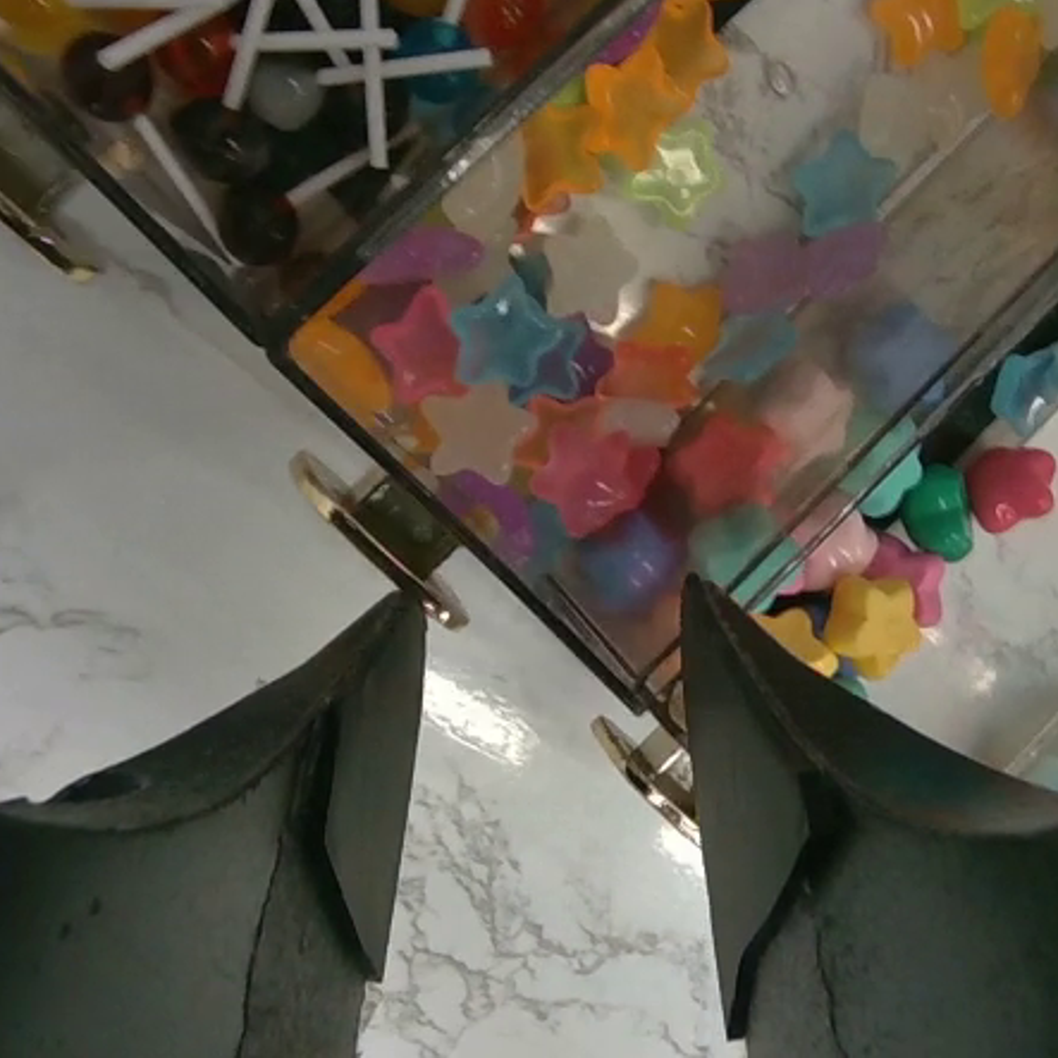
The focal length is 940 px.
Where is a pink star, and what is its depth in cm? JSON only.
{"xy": [894, 557], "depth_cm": 21.9}
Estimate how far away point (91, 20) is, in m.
0.14
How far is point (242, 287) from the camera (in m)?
0.16
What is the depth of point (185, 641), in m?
0.19
